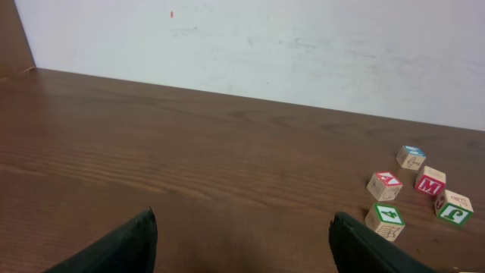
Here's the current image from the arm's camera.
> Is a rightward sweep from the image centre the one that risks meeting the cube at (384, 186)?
Yes
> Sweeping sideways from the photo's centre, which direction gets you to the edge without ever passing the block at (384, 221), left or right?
Left
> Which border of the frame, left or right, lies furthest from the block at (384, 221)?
Left
